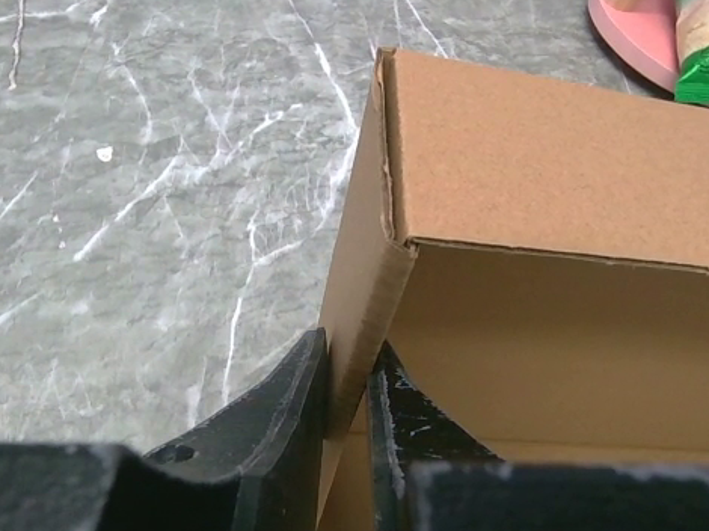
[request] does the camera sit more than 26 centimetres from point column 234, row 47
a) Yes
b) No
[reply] a)
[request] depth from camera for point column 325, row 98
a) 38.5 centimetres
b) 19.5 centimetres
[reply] a)
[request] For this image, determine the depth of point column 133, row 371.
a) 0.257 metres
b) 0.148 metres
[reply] a)
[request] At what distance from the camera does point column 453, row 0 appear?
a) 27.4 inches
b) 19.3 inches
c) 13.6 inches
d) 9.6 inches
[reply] b)
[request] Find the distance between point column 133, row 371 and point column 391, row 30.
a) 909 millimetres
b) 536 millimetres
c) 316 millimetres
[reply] c)
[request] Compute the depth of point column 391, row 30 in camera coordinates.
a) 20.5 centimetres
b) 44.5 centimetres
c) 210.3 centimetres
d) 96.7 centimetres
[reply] b)
